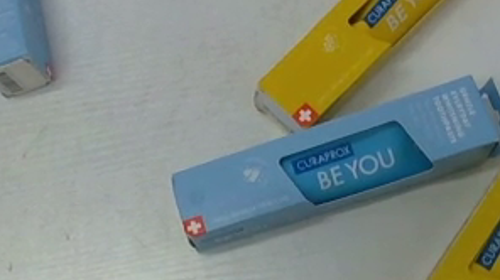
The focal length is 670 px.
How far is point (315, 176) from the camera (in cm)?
33.6
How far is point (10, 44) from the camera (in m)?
0.375
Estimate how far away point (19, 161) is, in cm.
40.2
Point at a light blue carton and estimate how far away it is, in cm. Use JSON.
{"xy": [338, 164], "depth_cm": 33.6}
